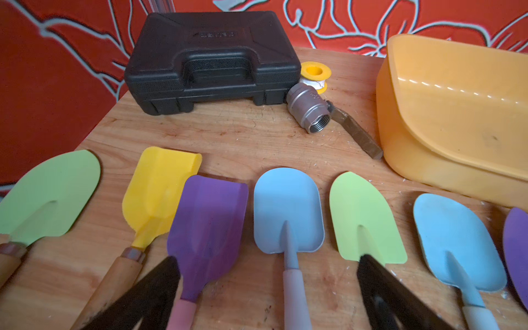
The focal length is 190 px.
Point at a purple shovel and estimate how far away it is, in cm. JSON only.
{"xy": [206, 229], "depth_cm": 17.9}
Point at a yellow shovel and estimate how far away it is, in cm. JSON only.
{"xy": [165, 167], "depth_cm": 21.1}
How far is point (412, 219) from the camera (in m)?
0.208
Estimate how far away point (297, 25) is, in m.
0.413
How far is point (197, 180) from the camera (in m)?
0.195
